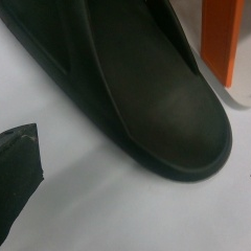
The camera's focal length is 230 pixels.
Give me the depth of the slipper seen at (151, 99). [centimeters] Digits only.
18.0
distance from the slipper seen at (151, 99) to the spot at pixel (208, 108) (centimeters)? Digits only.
4.9
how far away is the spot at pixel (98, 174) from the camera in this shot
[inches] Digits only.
7.3
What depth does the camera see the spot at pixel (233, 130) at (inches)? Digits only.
8.3
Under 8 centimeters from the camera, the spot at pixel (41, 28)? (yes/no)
no
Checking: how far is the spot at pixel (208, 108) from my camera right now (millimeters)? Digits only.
186
